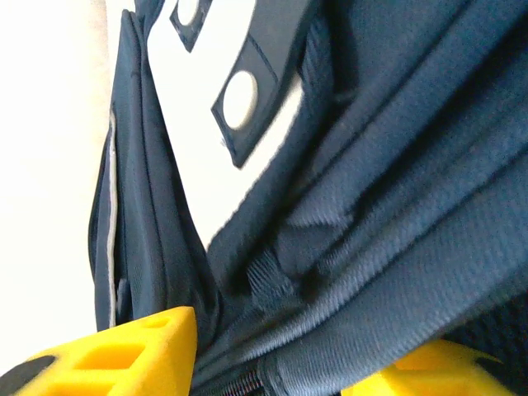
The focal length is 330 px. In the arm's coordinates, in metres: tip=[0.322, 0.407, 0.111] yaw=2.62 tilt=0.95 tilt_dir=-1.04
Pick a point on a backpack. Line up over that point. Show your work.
Backpack: pixel (369, 285)
Spot straight below the gripper: (265, 326)
Offset right in the picture ≈ 0.036 m
Offset up in the picture ≈ 0.020 m
Picture right, in the arm's axes = (cos(yaw), sin(yaw)) = (cos(2.62), sin(2.62)) = (-0.867, 0.498)
Picture up, in the arm's axes = (-sin(yaw), cos(yaw)) = (-0.498, -0.867)
Move = offset right * picture right + offset up * picture up = 0.036 * (-0.867, 0.498) + 0.020 * (-0.498, -0.867) = (-0.041, 0.001) m
Goal = tip + move = (0.322, 0.407) + (-0.041, 0.001) = (0.281, 0.408) m
Length of the move = sqrt((-0.041)^2 + 0.001^2) = 0.041 m
Already lined up (within 0.02 m)? 0.041 >= 0.02, so no
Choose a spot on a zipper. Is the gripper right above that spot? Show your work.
Zipper: pixel (248, 384)
Spot straight below the gripper: (265, 326)
Offset right in the picture ≈ 0.004 m
Offset up in the picture ≈ -0.011 m
Picture right, in the arm's axes = (cos(yaw), sin(yaw)) = (cos(2.62), sin(2.62)) = (-0.867, 0.498)
Picture up, in the arm's axes = (-sin(yaw), cos(yaw)) = (-0.498, -0.867)
Move = offset right * picture right + offset up * picture up = 0.004 * (-0.867, 0.498) + (-0.011) * (-0.498, -0.867) = (0.002, 0.012) m
Goal = tip + move = (0.322, 0.407) + (0.002, 0.012) = (0.324, 0.419) m
Length of the move = sqrt(0.002^2 + 0.012^2) = 0.012 m
Lined up (within 0.02 m)? 0.012 < 0.02, so yes
